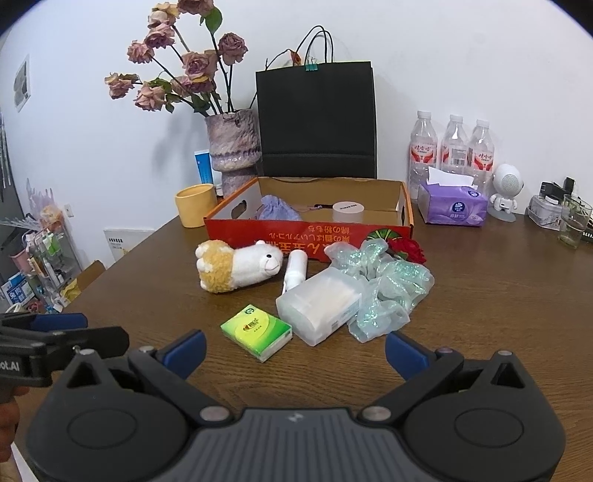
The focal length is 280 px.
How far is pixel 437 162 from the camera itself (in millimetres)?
544

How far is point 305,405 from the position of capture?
23.0 centimetres

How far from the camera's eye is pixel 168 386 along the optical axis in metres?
0.064

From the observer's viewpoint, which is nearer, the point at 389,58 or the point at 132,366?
the point at 132,366

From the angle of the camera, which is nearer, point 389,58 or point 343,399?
point 343,399

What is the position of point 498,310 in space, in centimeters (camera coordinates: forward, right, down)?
(29.4, 27.0, 5.6)

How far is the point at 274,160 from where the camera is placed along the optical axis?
59.1 centimetres

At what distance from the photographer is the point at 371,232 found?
36.7 cm

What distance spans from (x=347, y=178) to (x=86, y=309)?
56.6 centimetres

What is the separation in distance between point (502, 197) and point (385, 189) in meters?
0.311

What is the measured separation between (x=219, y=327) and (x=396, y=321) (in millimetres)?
209

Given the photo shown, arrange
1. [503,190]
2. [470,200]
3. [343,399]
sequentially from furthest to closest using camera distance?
[503,190] > [470,200] > [343,399]

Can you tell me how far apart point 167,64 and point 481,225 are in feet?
3.191

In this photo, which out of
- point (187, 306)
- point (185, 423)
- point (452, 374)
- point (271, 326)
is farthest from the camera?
point (187, 306)

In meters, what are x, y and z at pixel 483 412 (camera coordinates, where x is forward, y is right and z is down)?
(0.048, 0.045, 0.034)

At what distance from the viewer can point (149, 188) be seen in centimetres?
90.9

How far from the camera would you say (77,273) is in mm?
1463

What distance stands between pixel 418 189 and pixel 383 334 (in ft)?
1.325

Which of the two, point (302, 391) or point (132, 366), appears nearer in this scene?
point (132, 366)

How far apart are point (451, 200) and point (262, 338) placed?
0.441 metres

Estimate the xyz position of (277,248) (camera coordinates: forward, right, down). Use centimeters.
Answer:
(39.0, -2.8, -2.7)

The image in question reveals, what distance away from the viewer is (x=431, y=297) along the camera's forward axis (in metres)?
0.334

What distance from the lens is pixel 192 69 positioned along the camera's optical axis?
423 mm
